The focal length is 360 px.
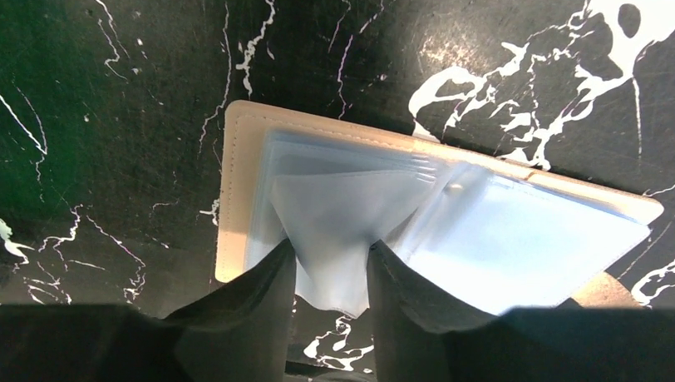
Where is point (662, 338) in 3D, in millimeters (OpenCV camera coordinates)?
(29, 13, 32)

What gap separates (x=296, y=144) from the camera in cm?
11.9

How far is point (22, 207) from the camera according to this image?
5.88 inches

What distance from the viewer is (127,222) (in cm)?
15.3

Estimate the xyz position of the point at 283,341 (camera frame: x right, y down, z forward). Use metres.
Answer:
(-0.017, 0.047, 0.110)

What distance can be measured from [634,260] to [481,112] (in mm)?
112

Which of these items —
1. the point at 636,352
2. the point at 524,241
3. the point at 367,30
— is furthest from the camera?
the point at 524,241

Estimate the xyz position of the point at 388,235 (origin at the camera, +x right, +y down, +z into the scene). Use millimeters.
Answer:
(20, 18, 142)

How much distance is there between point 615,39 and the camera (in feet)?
0.320

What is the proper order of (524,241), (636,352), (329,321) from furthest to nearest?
1. (329,321)
2. (524,241)
3. (636,352)

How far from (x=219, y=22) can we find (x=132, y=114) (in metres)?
0.046

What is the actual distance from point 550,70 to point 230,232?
128mm

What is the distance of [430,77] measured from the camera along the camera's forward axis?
106mm

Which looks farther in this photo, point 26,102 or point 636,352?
point 26,102

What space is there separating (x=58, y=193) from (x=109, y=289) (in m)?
0.070

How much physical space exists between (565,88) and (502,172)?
0.104ft

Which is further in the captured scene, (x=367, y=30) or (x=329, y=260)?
(x=329, y=260)

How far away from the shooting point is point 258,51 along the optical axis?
10.3cm

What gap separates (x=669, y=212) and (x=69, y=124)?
0.730ft

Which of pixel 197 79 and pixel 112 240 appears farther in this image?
pixel 112 240

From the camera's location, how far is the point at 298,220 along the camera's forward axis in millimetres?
137

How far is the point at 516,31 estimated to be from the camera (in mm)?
97

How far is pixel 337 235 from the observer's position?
14.0 cm
